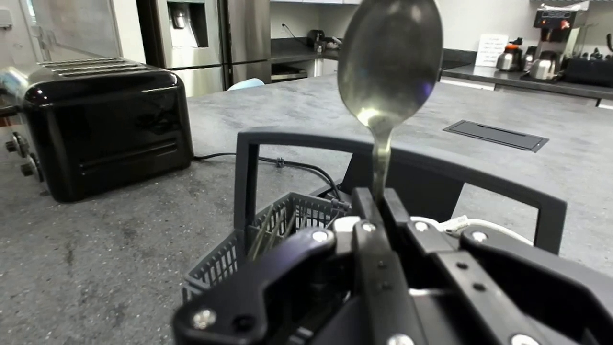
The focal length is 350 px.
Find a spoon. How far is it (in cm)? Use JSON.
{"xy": [390, 56], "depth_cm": 13.7}
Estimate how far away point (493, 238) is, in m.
0.118
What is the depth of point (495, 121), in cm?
104.9
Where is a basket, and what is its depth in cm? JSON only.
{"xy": [300, 211], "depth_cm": 36.0}
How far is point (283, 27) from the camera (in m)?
3.776
